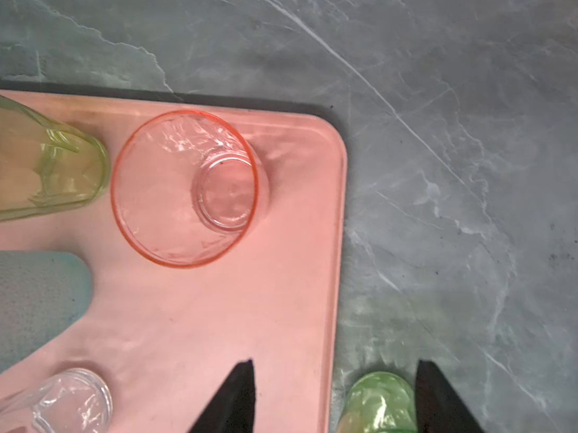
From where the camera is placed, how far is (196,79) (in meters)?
0.300

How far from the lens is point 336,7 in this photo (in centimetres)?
28.2

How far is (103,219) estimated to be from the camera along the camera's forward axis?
1.024ft

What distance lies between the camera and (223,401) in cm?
8.9

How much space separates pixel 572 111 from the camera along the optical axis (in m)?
0.261

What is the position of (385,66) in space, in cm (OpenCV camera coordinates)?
(8.1, -11.7, 27.9)

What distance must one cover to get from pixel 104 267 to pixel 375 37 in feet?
0.939

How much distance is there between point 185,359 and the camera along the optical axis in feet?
1.006

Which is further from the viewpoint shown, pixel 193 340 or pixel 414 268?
pixel 193 340

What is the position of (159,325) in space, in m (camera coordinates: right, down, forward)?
(-0.103, 0.080, 0.309)

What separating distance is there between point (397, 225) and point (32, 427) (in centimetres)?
30.1

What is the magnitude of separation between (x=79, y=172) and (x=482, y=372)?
0.336 metres

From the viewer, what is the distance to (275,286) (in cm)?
29.5

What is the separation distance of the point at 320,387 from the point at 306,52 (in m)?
0.254

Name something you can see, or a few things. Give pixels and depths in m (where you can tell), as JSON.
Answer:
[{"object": "pink glass", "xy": [181, 201]}, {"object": "tray", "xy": [296, 311], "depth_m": 0.293}]

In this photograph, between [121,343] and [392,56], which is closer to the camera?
[392,56]

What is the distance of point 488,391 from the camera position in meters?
0.278
